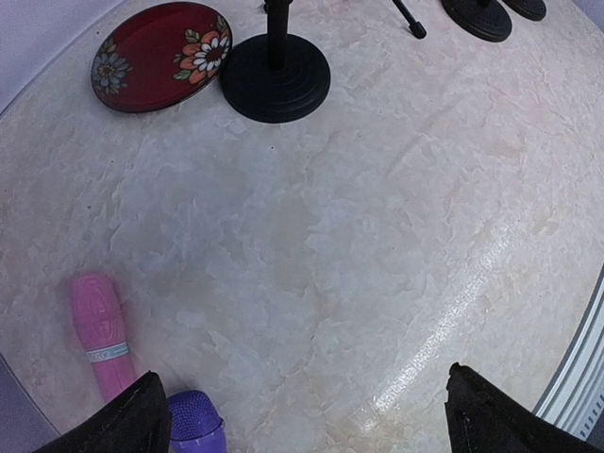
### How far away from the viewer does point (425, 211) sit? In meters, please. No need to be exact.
approx. 0.30 m

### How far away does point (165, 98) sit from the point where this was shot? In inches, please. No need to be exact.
approx. 11 in

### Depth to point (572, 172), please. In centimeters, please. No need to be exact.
approx. 33 cm

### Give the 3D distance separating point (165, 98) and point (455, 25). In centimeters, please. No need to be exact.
approx. 38 cm

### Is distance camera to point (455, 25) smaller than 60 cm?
yes

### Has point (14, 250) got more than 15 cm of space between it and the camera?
yes

